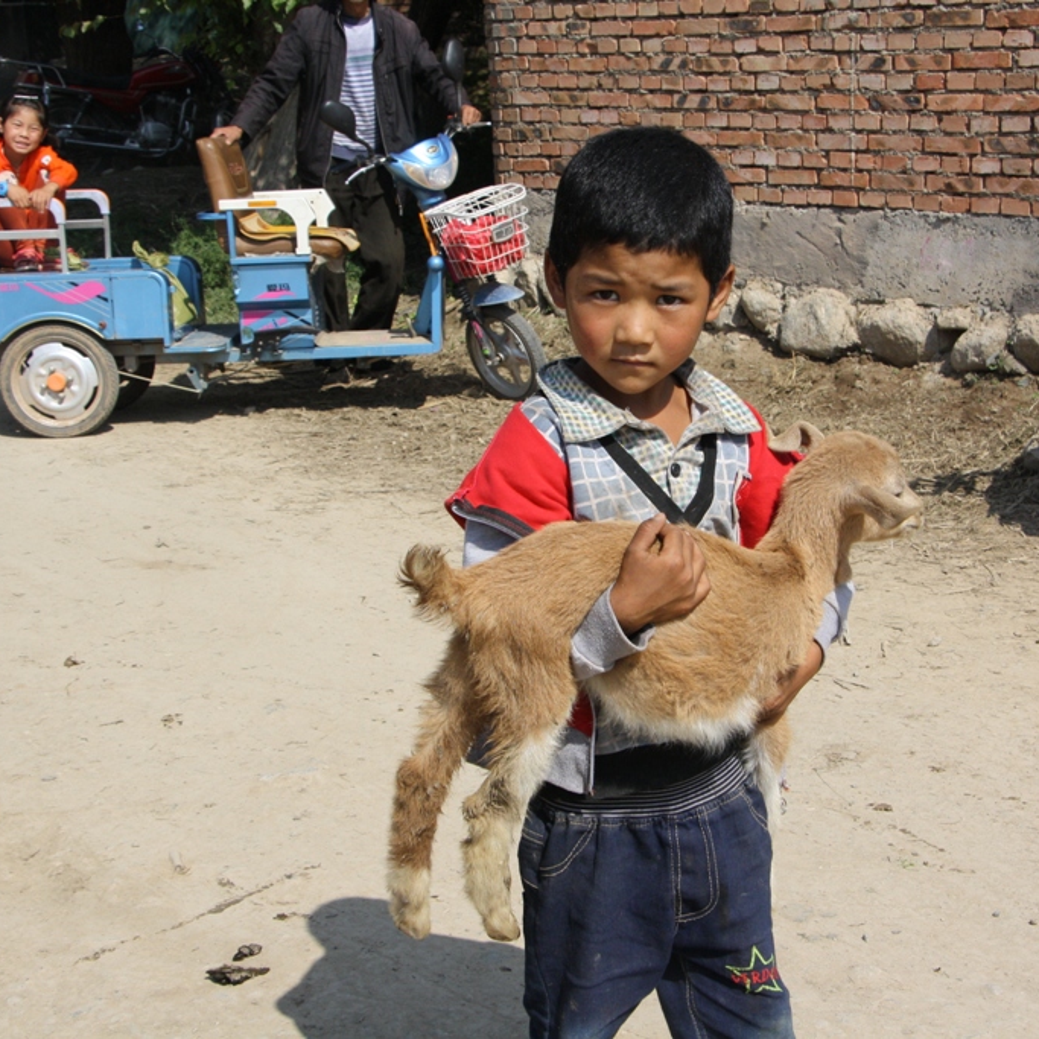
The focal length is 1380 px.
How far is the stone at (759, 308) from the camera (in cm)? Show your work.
Edge pixels: (767, 280), (768, 337)
Actual size ≈ 34.3 cm
Size in the image = √((768 − 767)² + (337 − 280)²) = 57 px
Distance from the camera = focal length × actual size / size in the image = 1380 × 34.3 / 57 = 830.4 cm
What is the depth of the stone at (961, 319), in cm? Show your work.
Edge pixels: (935, 314), (981, 314)
Actual size ≈ 24.4 cm
Size in the image = 981 − 935 = 46 px
Distance from the camera = focal length × actual size / size in the image = 1380 × 24.4 / 46 = 732.0 cm
